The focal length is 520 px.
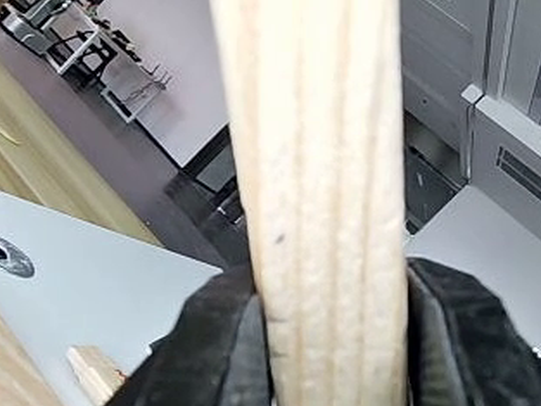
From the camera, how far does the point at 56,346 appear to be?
46.3cm

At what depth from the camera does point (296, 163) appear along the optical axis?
0.073m

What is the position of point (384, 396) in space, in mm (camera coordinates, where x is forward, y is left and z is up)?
(77, -18, -30)

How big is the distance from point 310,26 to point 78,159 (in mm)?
1037

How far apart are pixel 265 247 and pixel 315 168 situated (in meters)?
0.014

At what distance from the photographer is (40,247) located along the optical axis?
59.6cm

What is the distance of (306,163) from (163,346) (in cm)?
3.1

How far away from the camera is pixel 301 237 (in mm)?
75

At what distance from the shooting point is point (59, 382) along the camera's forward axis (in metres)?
0.425

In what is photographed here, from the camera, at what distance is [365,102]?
7.1 centimetres

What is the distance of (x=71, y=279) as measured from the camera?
0.591 metres

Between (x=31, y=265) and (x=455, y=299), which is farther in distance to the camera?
(x=31, y=265)

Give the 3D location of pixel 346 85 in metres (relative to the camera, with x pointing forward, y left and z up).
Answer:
(0.071, -0.010, 0.016)

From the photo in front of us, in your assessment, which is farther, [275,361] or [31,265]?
[31,265]

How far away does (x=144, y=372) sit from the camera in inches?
2.61

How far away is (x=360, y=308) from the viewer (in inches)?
2.94

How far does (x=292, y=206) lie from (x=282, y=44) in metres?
0.021

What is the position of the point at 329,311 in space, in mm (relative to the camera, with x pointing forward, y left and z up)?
(76, -9, -16)

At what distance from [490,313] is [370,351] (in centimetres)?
1.9

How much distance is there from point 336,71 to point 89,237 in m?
0.700
